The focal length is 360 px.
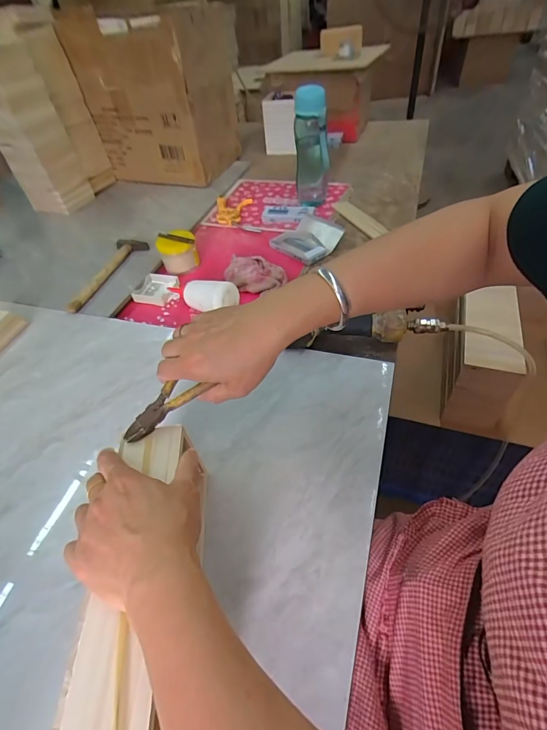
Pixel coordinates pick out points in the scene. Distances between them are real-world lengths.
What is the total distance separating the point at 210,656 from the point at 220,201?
0.987m

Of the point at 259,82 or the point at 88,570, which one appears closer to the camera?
the point at 88,570

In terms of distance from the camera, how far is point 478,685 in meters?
0.276

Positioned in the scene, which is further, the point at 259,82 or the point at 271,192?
the point at 259,82

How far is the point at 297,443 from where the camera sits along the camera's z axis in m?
0.457

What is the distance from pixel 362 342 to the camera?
1.874 feet

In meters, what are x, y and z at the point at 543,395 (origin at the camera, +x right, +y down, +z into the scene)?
(0.502, 0.057, 0.670)

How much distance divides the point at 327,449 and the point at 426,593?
175mm

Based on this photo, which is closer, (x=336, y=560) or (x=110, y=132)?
(x=336, y=560)

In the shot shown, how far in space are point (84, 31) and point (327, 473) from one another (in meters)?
1.121

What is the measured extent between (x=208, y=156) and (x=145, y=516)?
3.447 ft

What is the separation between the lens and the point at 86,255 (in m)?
0.841

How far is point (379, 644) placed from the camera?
38.0cm

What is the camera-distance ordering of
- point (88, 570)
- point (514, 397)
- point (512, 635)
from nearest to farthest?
point (512, 635), point (88, 570), point (514, 397)

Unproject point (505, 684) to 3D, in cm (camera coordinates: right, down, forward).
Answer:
(11.5, 15.8, 17.3)

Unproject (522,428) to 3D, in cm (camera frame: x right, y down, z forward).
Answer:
(49.1, 12.7, 70.8)

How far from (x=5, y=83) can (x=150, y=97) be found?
0.300 meters

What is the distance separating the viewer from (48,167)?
3.042ft

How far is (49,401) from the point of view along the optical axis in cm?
54.2

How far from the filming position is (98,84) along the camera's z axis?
3.094 ft

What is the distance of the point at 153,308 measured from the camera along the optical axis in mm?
719

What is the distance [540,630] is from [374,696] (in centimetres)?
28.0

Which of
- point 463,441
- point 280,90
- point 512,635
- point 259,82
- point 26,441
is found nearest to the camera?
point 512,635
